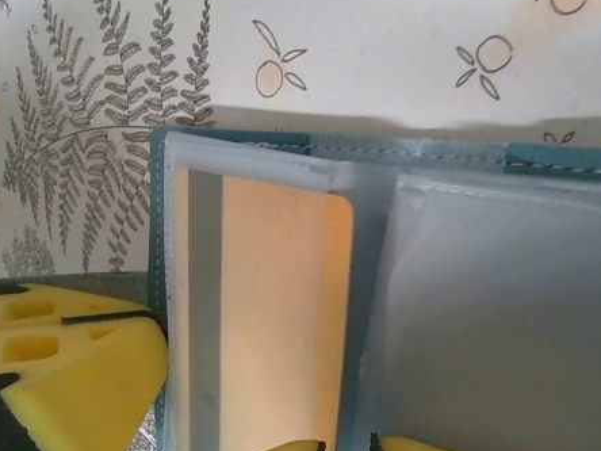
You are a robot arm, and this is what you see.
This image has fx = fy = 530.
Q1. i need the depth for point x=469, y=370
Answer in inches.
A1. 3.1

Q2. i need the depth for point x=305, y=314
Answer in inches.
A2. 3.8

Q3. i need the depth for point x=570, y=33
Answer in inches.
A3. 2.9

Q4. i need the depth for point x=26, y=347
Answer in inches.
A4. 4.7

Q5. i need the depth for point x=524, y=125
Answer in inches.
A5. 3.1

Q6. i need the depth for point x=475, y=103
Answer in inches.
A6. 3.3

